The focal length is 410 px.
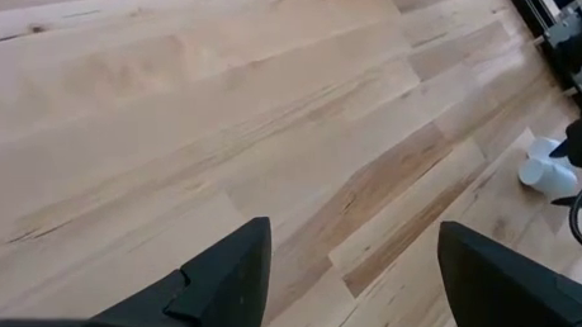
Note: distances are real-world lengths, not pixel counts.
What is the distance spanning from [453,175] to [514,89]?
0.248 metres

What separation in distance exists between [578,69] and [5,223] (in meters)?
0.827

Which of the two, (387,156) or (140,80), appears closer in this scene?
(140,80)

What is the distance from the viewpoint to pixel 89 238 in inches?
10.46

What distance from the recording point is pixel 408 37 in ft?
1.683

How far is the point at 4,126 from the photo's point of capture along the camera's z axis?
10.49 inches

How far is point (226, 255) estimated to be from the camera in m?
0.083

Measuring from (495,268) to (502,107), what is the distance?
57.0cm

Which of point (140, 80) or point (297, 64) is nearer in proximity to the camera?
point (140, 80)

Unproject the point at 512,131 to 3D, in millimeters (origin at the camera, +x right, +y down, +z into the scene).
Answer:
(315, -46, 558)

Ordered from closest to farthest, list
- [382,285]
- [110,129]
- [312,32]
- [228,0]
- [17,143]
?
[17,143]
[110,129]
[382,285]
[228,0]
[312,32]

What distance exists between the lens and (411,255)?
1.269 feet

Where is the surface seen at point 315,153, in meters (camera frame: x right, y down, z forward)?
(0.023, -0.009, 0.376)

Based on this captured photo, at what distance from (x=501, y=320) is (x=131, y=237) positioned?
0.250 m

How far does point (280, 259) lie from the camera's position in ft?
1.057

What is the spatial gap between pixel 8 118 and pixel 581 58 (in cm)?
80.6

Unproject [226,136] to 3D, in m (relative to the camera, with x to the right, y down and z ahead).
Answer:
(-0.051, -0.022, 0.339)

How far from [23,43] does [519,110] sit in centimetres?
60.1

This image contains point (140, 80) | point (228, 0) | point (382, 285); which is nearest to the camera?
point (140, 80)

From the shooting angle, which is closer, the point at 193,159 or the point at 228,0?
the point at 193,159

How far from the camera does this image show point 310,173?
365 mm

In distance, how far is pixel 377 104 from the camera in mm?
440

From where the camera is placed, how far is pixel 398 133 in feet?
1.443
